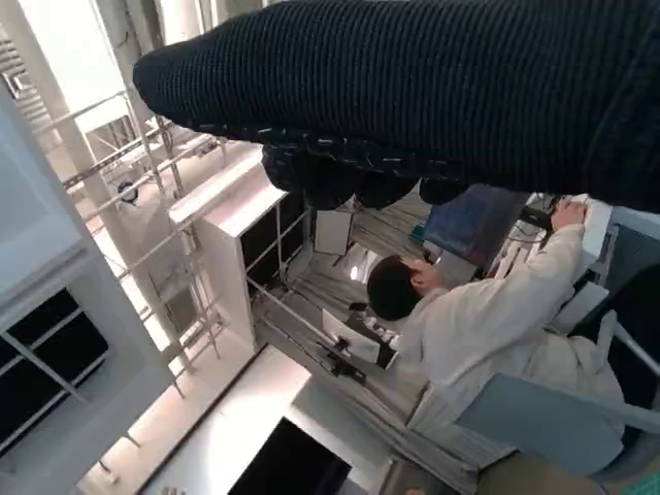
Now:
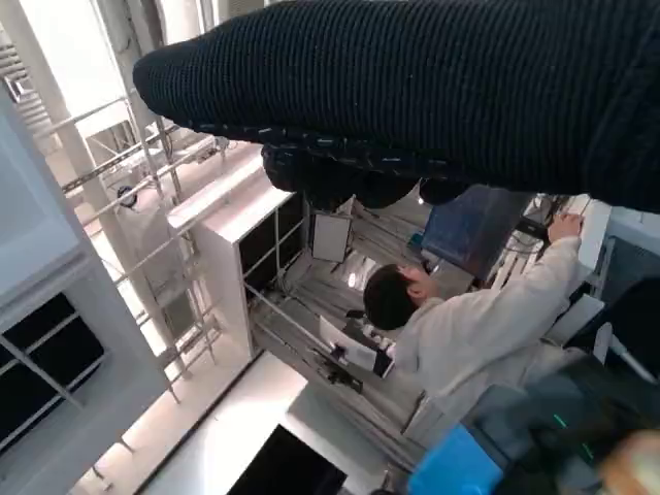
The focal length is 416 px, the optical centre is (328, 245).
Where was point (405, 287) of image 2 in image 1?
[409, 277]
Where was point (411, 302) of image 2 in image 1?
[415, 292]
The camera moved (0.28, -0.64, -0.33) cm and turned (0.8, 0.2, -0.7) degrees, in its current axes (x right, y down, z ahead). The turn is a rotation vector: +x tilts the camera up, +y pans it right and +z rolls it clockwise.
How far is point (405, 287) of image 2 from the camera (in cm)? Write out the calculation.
Match in image 1: (409, 277)
Lens distortion: small
Without the rotation = (409, 277) rotated by (-0.8, -0.2, 0.7) degrees = (407, 284)
Disparity in y = 284 - 287 = -3 px, too small to triangulate
Estimated depth: about 127.7 cm
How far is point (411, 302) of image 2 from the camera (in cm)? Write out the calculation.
Match in image 1: (415, 292)
Lens distortion: small
Without the rotation = (415, 292) rotated by (-0.8, -0.2, 0.7) degrees = (413, 299)
Disparity in y = 299 - 302 = -3 px, too small to triangulate
Estimated depth: about 126.4 cm
